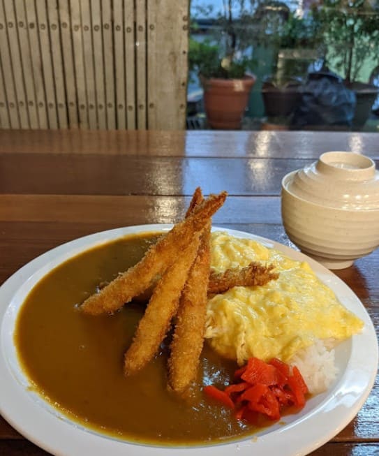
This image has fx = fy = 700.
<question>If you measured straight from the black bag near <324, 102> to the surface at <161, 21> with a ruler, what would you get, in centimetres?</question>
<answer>103.6</answer>
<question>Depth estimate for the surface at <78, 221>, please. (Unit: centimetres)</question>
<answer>203.3</answer>
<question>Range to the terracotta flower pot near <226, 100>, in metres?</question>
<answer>3.798</answer>
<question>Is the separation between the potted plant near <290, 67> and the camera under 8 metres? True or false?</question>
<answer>true</answer>
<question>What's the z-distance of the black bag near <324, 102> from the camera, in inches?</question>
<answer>150.1</answer>
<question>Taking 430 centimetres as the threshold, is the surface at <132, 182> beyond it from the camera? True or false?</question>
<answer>false</answer>
